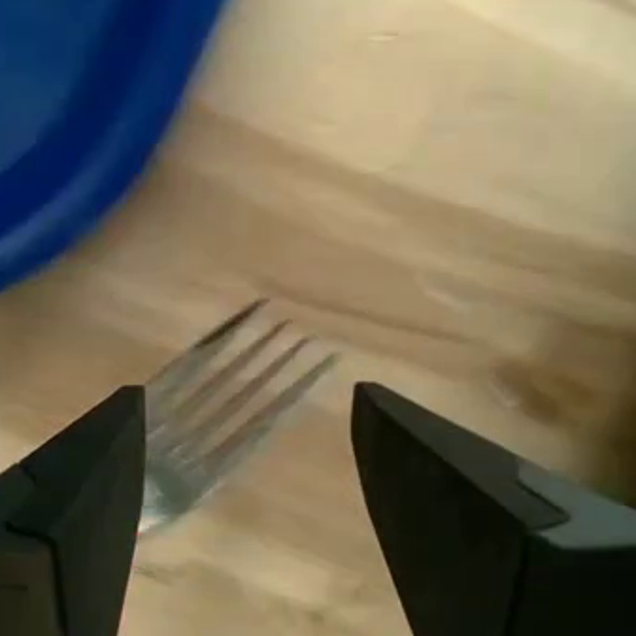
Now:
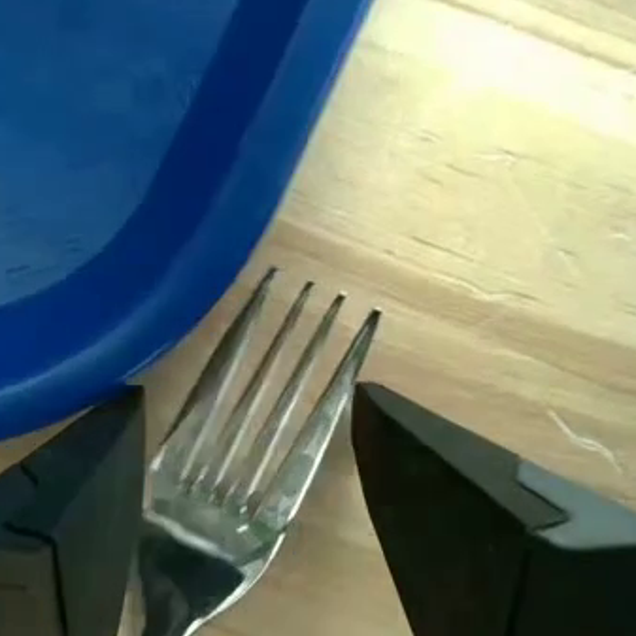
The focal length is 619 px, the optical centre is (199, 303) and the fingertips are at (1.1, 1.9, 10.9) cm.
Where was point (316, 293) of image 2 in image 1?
[223, 166]
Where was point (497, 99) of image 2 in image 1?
out of view
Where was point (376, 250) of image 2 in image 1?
[274, 125]
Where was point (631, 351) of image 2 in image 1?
[491, 219]
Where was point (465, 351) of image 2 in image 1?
[347, 217]
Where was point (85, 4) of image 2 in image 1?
out of view
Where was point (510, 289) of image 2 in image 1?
[390, 162]
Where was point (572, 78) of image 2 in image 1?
out of view
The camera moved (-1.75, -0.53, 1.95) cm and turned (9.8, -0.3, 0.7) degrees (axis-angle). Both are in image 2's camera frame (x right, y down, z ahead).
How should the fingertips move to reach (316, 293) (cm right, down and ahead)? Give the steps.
Match in image 1: (223, 166)
Lens distortion: small
With the camera's turn undone = (223, 166) rotated by (-9.8, 0.3, -0.7) degrees = (225, 274)
Shift in x = 225 - 316 = -91 px
Pixels from centre = 225 - 199 = 26 px
Depth = (focal length * move right - pixels from centre * move ahead) / shift = (619 * (-1.75) - 26 * 1.95) / (-91) = (-1083.25 - 50.7) / (-91) = -1133.95 / (-91) = 12.5 cm
Right of the camera = (x - centre x) * depth / focal length = (316 - 199) * 12.5 / 619 = 2.4 cm
Down from the camera = (y - centre y) * depth / focal length = (293 - 303) * 12.5 / 619 = -0.2 cm
Offset = (right, down, depth) - fingertips = (2.4, -0.2, 12.5) - (1.1, 1.9, 10.9) = (1.3, -2.1, 1.6) cm
If I closed now, would that point be between the fingertips? no
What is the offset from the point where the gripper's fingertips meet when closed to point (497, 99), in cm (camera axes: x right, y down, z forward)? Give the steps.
Match in image 1: out of view, so can't triangulate
Depth by eye ≈ 11.7 cm
Right of the camera = (x - centre x) * depth / focal length = (497 - 199) * 11.7 / 619 = 5.6 cm
Down from the camera = (y - centre y) * depth / focal length = (99 - 303) * 11.7 / 619 = -3.9 cm
Offset = (right, down, depth) - fingertips = (5.6, -3.9, 11.7) - (1.1, 1.9, 10.9) = (4.5, -5.8, 0.8) cm
If I closed now, would that point be between the fingertips? no
